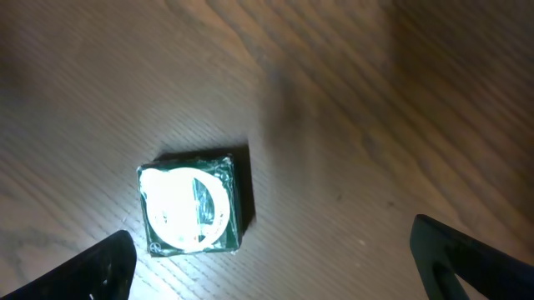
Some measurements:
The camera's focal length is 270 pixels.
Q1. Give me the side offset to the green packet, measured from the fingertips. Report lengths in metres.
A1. 0.050 m left

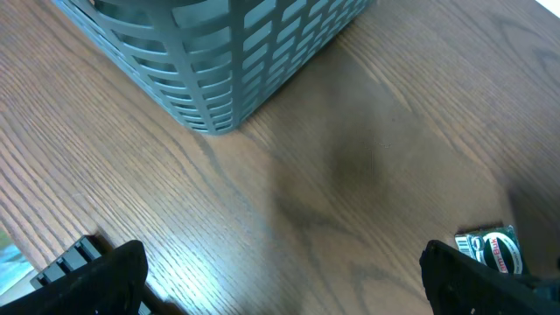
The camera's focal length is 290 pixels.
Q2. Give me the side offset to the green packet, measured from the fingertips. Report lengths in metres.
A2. 0.239 m right

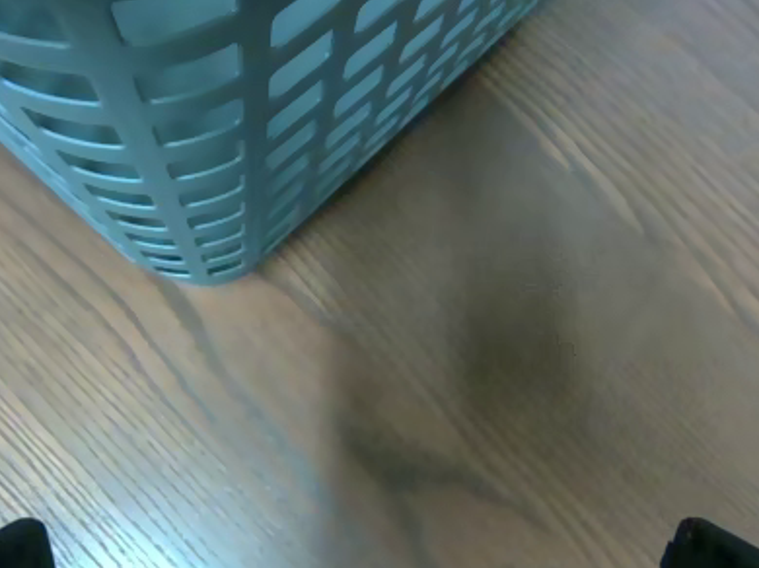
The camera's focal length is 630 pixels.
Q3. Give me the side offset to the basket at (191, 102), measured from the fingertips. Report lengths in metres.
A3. 0.041 m left

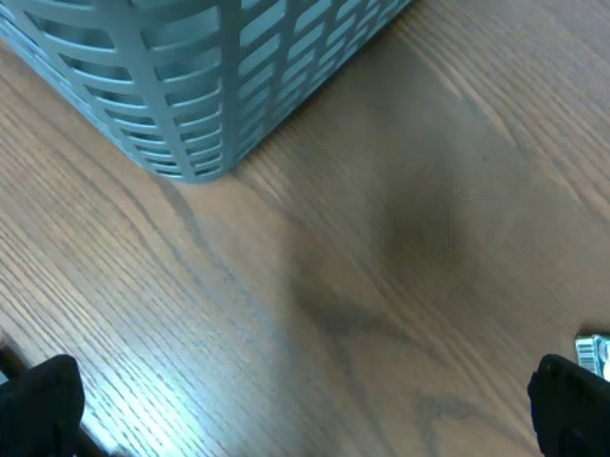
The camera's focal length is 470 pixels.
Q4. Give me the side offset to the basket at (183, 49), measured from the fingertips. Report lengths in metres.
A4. 0.041 m left

